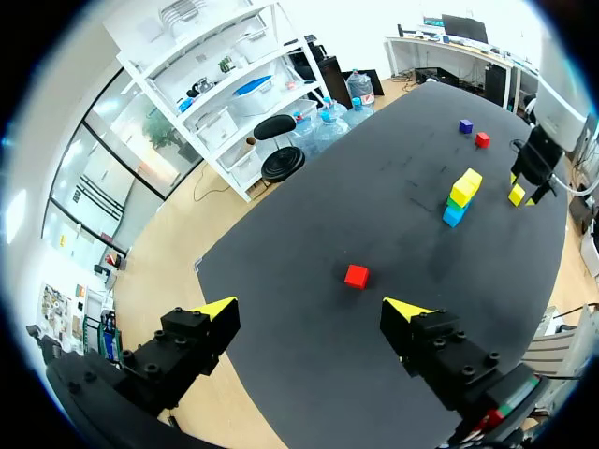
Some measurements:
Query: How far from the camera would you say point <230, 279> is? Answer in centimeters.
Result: about 42.6 centimeters
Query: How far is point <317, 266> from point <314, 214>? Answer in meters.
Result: about 0.118 meters
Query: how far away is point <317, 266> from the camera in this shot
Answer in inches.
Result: about 14.4 inches
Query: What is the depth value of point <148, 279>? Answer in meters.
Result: about 1.876 meters
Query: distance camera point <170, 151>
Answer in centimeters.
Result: about 235.9 centimeters
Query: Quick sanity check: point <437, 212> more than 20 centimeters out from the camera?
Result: yes
